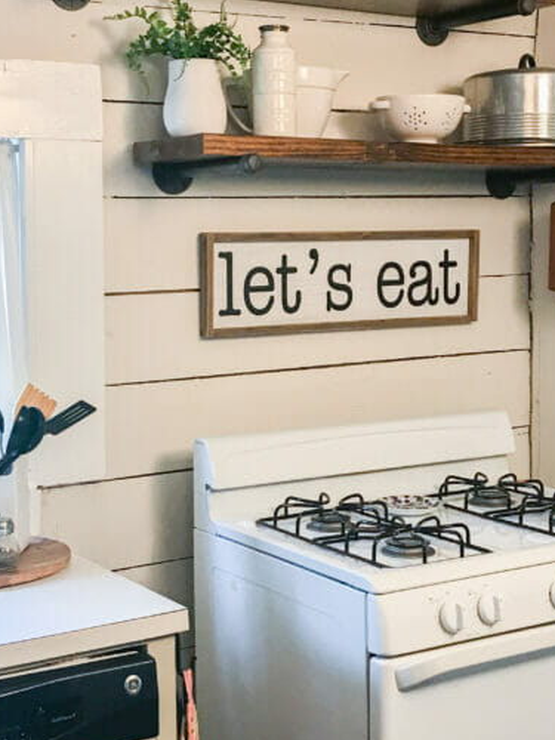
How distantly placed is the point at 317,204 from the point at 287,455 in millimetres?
542

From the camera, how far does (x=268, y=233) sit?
8.99 feet

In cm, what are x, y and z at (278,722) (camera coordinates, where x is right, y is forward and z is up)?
(0, 240, -63)

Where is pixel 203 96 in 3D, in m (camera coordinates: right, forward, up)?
(-0.13, 2.45, 0.49)

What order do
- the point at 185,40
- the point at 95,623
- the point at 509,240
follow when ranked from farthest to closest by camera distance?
1. the point at 509,240
2. the point at 185,40
3. the point at 95,623

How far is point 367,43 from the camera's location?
9.38ft

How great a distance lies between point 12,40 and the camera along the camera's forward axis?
8.02ft

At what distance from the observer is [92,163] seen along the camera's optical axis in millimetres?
2513

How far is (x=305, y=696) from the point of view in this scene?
7.59 ft

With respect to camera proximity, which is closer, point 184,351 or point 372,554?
point 372,554

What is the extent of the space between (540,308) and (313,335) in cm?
62

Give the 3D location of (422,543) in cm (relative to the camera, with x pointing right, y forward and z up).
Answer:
(24, 226, -29)

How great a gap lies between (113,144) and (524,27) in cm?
109

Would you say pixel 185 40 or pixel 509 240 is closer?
pixel 185 40

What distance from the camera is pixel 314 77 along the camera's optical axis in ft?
8.43

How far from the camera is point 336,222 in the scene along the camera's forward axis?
9.35 ft

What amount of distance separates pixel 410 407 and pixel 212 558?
2.15 feet

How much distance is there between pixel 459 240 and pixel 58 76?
100 cm

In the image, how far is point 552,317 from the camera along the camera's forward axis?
10.2ft

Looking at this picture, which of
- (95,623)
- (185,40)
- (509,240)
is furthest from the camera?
(509,240)

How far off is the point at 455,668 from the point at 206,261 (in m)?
0.95

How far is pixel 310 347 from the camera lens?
2.83 m
